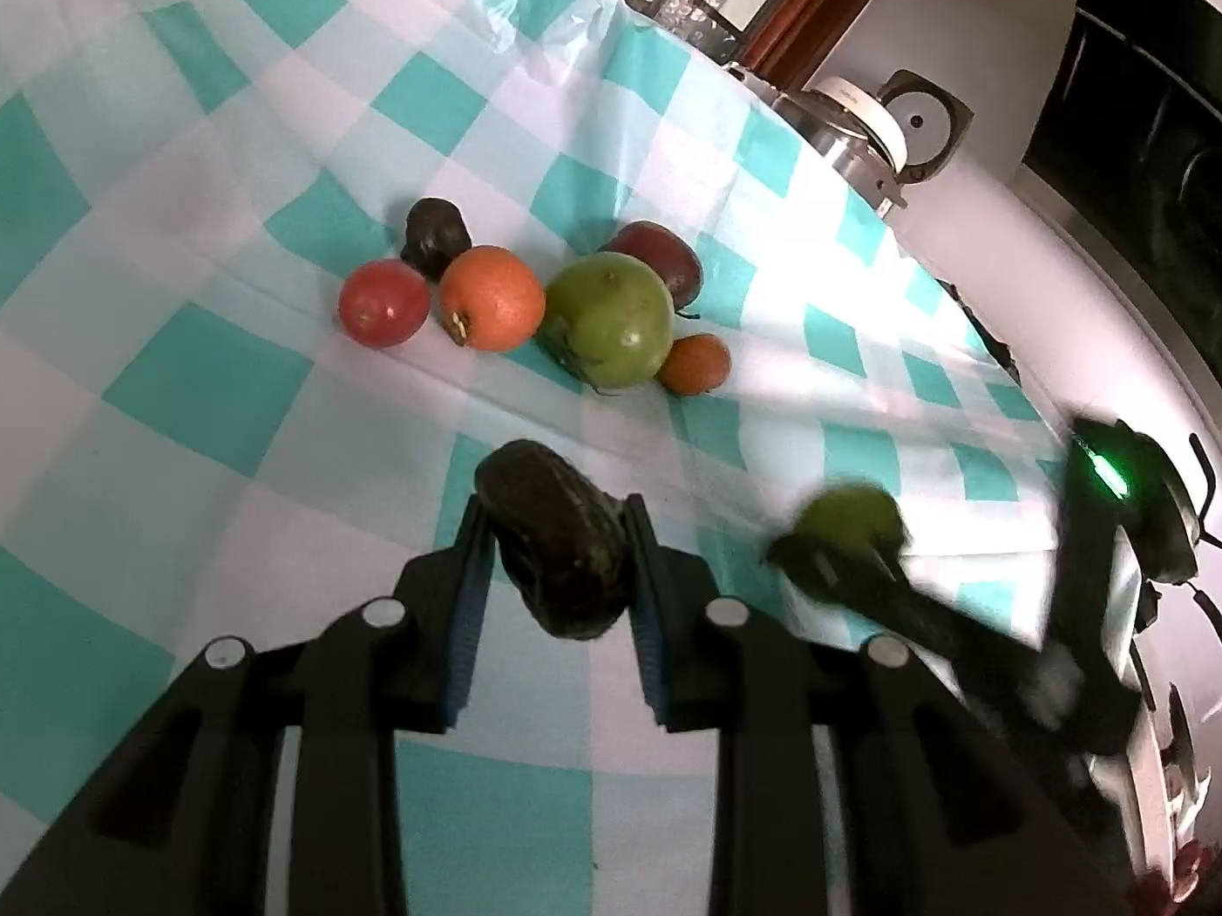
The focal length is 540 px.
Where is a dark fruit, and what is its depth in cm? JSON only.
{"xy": [646, 240], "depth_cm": 27.7}
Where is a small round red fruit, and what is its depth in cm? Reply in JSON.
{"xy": [384, 300], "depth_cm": 18.0}
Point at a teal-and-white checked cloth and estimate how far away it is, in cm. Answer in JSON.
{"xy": [166, 84], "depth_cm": 13.2}
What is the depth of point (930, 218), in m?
1.02
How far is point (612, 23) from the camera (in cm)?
28.5
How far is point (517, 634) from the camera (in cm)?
14.3
